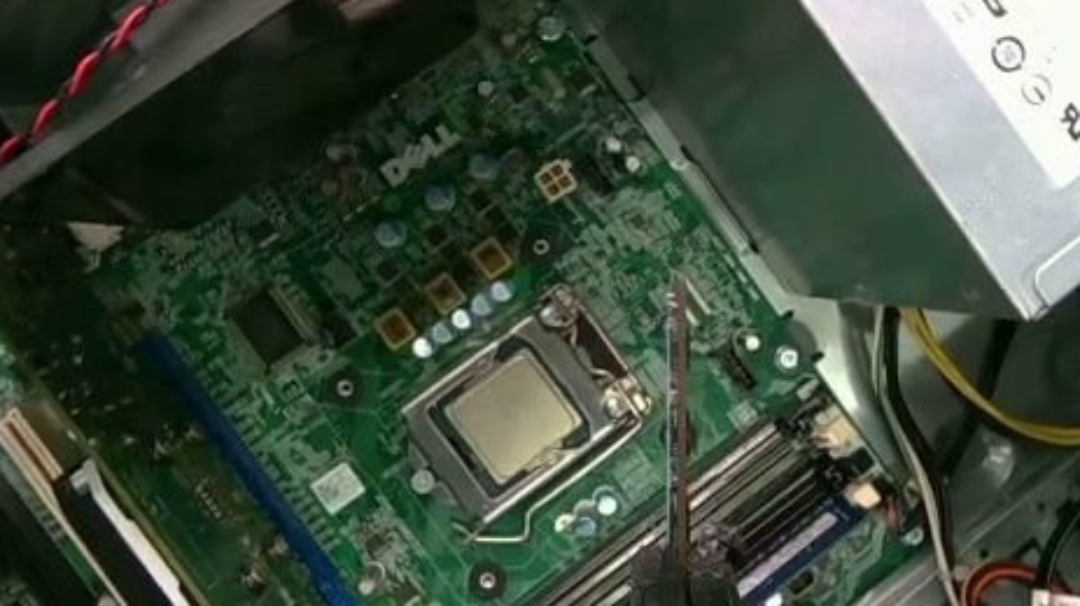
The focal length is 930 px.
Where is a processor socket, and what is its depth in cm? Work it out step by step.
Position in the image: (505, 425)
Edges: (439, 478), (613, 348)
Span in the image = √((613 − 439)² + (478 − 348)²) = 217 px
Real span ≈ 6.7 cm
Depth = focal length × real span ÷ span in the image = 930 × 6.7 ÷ 217 = 28.7 cm
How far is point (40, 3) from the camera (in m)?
0.145
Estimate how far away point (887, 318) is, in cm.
29.7
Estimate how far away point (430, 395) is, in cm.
28.6
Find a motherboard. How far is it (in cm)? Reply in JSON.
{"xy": [334, 430], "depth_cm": 28.7}
